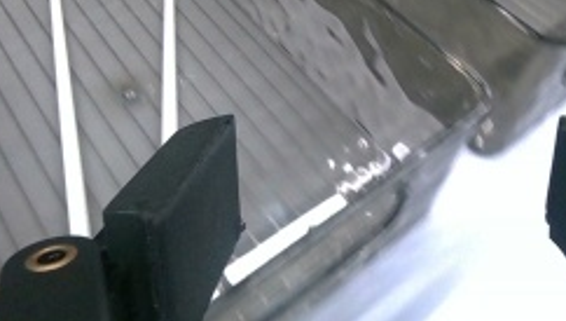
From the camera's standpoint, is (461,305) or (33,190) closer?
(461,305)

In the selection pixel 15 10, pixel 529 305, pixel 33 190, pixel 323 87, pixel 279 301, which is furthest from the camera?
pixel 15 10

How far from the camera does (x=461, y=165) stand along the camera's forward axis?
0.749ft

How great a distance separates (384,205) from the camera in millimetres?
157

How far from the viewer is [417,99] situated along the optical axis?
0.18 meters

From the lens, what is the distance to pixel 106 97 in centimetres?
24.5

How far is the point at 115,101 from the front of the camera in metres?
0.24

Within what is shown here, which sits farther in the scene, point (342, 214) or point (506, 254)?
point (506, 254)

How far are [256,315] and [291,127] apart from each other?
0.10 meters

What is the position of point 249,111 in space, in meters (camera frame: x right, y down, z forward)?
(-0.015, -0.023, 0.240)

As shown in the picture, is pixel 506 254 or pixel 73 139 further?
pixel 73 139

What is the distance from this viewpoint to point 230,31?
10.49 inches

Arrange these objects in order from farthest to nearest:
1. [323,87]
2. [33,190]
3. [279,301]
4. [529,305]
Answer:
[323,87], [33,190], [529,305], [279,301]

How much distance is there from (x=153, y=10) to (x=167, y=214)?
0.23 metres

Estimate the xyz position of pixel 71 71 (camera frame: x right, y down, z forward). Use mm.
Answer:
(-99, -43, 252)

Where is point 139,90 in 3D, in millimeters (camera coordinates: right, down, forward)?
(-67, -33, 247)

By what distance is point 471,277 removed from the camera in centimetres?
20.2

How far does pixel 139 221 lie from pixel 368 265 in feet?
0.49

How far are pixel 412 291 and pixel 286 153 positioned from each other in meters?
0.08

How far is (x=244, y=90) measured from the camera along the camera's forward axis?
24.7 centimetres

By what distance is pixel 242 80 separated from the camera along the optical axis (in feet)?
0.82

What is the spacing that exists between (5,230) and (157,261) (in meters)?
0.17

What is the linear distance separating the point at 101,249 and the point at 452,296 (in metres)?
0.16
